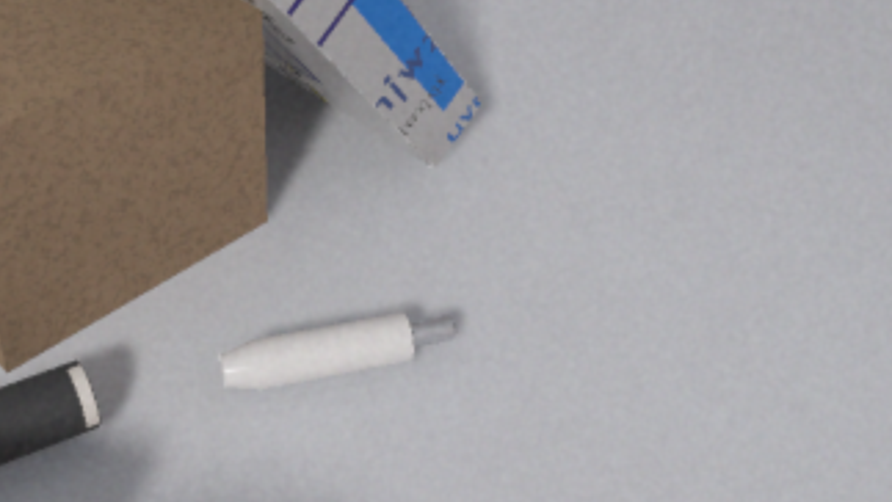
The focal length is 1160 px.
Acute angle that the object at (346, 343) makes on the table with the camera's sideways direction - 19 deg
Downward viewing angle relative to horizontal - 42 deg
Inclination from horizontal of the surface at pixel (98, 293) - 90 deg
